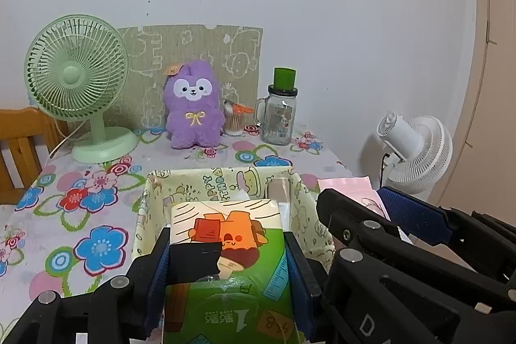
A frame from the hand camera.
**Listing them left to right as the camera sees them, which should I name first, the purple plush toy at (194, 122) or the green desk fan at (75, 66)?**
the green desk fan

**If the robot visits the purple plush toy at (194, 122) first and then the green desk fan at (75, 66), which way does it travel between them, left or right?**
left

**Measuring distance in pixels from the image's bottom edge, which of the purple plush toy at (194, 122) or the green desk fan at (75, 66) is farther?**
the green desk fan

